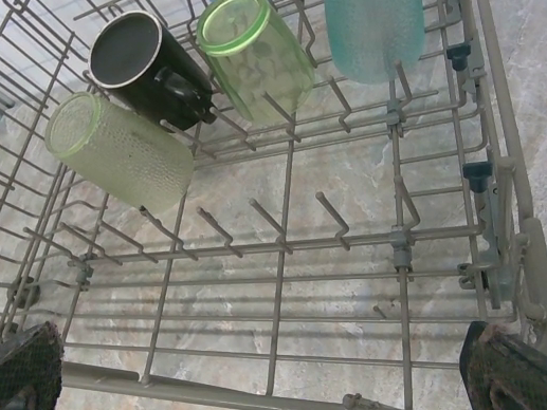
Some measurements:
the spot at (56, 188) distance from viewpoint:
54.1 centimeters
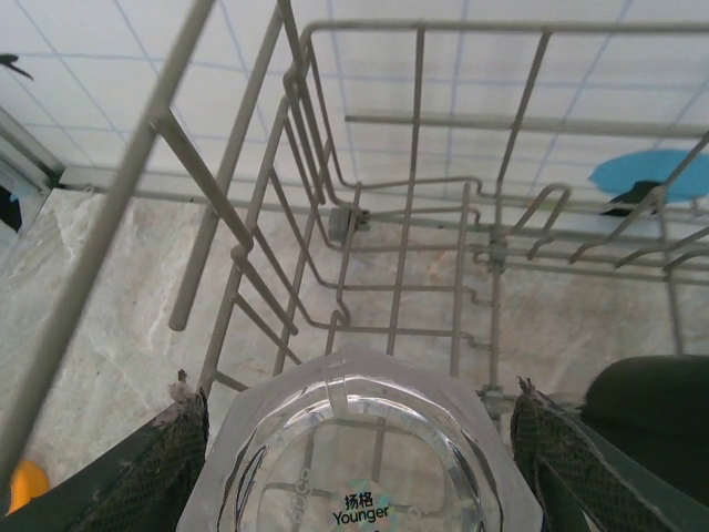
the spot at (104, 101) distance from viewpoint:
35.7 centimeters
